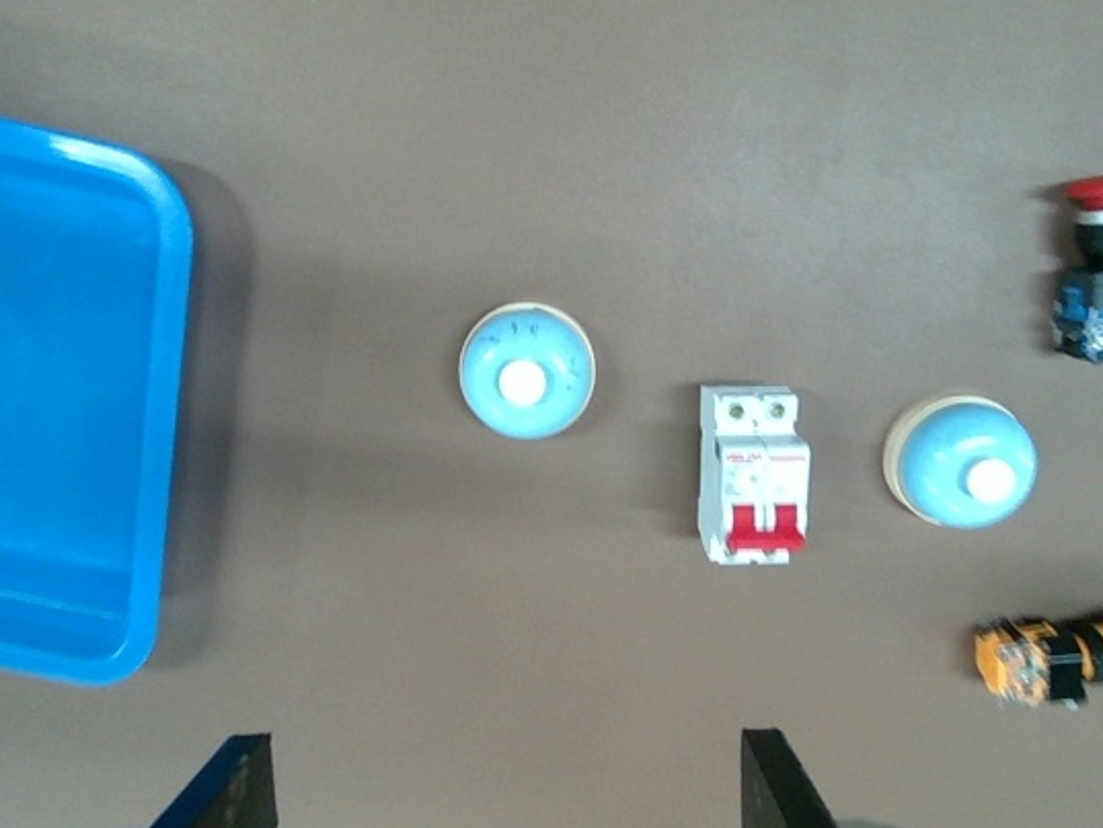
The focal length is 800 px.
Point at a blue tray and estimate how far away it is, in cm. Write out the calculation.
Pixel: (46, 241)
Edge pixels: (45, 132), (45, 674)
Apparent size = 674 - 132 = 542 px
True size ~ 26.0 cm
Depth = focal length * true size / apparent size = 800 * 26.0 / 542 = 38.4 cm
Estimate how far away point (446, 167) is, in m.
0.361
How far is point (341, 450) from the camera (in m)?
0.398
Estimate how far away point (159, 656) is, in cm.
43.2
